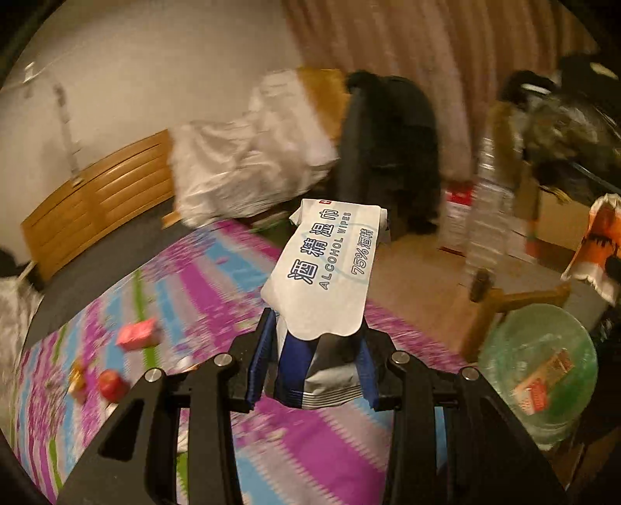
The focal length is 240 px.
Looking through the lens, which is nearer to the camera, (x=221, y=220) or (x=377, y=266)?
(x=221, y=220)

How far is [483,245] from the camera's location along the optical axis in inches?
34.78

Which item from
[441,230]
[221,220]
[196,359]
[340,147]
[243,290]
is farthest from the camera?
[441,230]

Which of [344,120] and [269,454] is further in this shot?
[344,120]

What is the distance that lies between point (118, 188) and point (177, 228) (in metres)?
0.872

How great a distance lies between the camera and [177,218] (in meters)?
1.115

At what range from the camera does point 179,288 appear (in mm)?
608

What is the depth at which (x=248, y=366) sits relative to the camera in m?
0.073

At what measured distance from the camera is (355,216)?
0.435ft

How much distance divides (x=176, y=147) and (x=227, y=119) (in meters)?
0.590

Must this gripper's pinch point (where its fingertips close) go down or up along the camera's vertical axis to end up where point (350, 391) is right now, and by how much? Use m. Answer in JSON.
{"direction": "down", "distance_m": 0.025}

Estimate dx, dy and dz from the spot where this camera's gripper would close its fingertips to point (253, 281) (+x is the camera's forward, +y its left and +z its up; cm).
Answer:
(42.2, 14.1, -2.4)

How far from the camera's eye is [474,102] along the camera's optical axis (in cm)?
85.2

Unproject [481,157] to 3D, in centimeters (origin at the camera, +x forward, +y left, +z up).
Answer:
(75.1, -71.0, 41.8)

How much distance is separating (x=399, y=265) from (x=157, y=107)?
2046mm

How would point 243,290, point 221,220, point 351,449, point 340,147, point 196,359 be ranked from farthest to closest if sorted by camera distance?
point 340,147 > point 221,220 > point 243,290 > point 196,359 > point 351,449

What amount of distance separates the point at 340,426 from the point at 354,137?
111.4 centimetres

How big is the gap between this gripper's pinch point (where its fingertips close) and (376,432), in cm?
23.2

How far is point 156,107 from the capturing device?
1.238m

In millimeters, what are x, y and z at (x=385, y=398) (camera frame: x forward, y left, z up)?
(61, -22, -43)

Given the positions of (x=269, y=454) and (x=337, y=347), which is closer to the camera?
(x=337, y=347)

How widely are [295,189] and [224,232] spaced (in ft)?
1.952

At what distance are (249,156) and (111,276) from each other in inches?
38.96

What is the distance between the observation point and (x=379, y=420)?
0.248 m

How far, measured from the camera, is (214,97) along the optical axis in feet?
4.868

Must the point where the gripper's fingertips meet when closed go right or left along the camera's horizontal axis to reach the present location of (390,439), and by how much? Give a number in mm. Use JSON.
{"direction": "right", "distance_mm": 98}

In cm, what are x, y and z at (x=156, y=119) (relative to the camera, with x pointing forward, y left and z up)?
(128.4, 118.0, 103.5)
